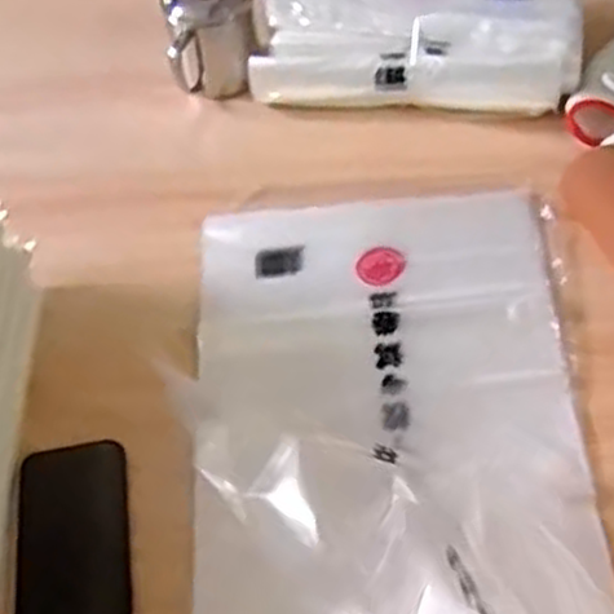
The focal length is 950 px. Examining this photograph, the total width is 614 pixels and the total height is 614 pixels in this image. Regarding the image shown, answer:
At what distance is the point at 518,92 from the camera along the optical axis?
0.874 meters

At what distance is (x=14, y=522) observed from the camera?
68.7cm

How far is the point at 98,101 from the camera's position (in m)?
0.981

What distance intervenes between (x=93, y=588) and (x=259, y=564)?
154 millimetres

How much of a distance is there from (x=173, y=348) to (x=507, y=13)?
0.436m

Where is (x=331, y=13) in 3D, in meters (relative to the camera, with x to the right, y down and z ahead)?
(0.024, -0.273, 0.911)

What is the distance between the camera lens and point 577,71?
0.886 m

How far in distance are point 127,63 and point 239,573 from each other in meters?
0.612

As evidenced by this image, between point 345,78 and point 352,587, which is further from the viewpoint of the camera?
point 345,78

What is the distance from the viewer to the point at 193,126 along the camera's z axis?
976 mm

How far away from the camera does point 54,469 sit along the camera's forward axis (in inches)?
28.15

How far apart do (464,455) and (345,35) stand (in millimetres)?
431

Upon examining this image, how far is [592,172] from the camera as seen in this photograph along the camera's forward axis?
819 millimetres

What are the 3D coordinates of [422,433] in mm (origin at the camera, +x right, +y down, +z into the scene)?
(86, 94, 701)

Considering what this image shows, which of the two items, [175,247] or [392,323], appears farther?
[175,247]

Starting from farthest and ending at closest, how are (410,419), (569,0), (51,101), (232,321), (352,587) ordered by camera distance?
(51,101) > (569,0) > (232,321) > (410,419) > (352,587)

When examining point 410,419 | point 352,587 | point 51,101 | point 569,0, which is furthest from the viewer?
point 51,101

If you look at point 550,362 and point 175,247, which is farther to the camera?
point 175,247

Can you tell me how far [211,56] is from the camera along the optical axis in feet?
3.133

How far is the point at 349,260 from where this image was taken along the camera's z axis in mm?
821

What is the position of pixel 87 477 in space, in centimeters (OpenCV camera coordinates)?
(-16.2, 12.6, 70.5)

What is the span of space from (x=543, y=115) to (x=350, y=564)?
54.3 centimetres

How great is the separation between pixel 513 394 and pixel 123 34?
1.924 ft
